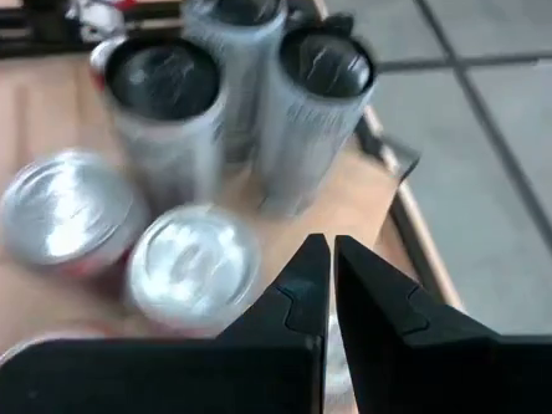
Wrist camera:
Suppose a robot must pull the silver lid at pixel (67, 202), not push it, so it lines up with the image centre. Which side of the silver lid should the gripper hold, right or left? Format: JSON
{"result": "right"}
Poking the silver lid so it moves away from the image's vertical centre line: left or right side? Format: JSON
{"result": "right"}
